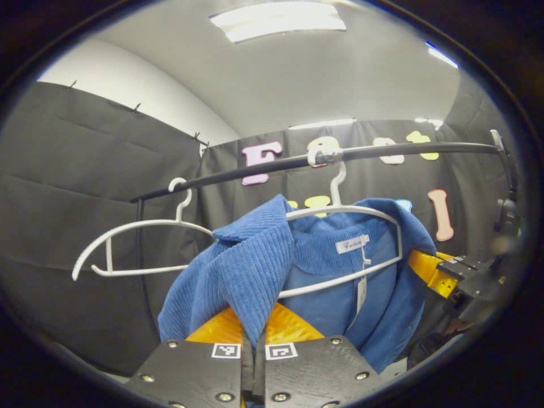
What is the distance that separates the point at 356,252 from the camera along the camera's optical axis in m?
0.216

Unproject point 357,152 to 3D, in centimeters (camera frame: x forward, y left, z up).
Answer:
(21.7, -11.8, 7.7)

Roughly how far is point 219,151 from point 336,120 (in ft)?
7.200

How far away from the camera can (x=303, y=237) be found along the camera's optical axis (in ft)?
0.697

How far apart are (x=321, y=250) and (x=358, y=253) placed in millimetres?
58

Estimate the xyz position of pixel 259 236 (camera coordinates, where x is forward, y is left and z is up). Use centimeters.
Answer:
(13.6, 0.9, -2.8)

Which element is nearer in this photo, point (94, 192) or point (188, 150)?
point (94, 192)

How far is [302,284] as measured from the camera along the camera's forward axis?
0.188m

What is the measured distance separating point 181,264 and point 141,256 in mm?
698

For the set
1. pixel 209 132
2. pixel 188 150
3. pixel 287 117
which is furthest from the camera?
pixel 287 117

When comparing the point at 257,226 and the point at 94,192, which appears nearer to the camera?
the point at 257,226

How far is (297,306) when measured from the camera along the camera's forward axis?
17.3 centimetres

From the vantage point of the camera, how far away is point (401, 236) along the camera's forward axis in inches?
8.49

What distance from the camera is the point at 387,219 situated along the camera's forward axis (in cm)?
22.6

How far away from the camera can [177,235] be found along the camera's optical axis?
100.6 cm

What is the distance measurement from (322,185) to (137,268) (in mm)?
939

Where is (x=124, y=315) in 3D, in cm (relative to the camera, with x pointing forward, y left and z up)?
(51.7, 72.8, -66.3)

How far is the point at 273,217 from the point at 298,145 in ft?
3.473

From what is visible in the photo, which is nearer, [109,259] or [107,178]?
[109,259]

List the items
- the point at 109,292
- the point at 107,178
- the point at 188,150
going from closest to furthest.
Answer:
1. the point at 109,292
2. the point at 107,178
3. the point at 188,150

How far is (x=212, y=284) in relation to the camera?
0.120 m

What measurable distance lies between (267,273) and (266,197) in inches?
36.89

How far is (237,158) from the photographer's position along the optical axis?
1.234 meters
